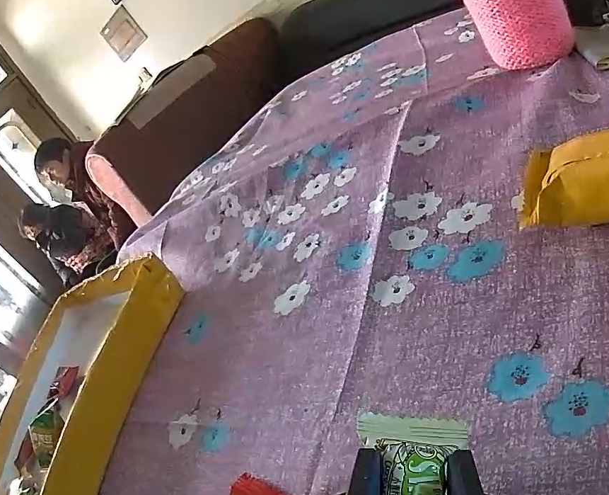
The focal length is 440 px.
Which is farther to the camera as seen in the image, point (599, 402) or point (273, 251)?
point (273, 251)

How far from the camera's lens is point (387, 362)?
17.1 cm

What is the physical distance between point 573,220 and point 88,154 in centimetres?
149.0

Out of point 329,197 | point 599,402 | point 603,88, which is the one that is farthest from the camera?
point 329,197

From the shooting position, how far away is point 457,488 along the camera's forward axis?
0.278ft

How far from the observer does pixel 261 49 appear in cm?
173.9

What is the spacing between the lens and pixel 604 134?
0.155 meters

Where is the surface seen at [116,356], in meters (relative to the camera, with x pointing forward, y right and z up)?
(0.283, -0.137, -0.068)

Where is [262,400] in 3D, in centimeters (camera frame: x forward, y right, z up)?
(20.1, -2.2, -7.2)

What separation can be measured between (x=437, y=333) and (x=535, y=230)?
65mm

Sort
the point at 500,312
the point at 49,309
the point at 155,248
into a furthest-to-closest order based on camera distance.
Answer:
the point at 49,309 → the point at 155,248 → the point at 500,312

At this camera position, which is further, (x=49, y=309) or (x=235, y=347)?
(x=49, y=309)

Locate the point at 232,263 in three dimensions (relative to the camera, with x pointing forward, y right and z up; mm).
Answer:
(332, -55, -10)

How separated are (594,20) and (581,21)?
0.043ft

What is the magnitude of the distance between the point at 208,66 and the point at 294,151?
1341mm

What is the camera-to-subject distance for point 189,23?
2041mm

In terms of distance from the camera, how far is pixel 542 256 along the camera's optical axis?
161 millimetres

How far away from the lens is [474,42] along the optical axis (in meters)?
0.414

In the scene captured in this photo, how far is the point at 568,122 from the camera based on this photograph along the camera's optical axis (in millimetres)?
212

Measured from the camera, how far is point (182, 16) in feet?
6.624

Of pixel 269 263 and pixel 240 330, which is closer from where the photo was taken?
pixel 240 330

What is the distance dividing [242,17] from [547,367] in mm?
2149

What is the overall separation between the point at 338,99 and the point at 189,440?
16.15 inches
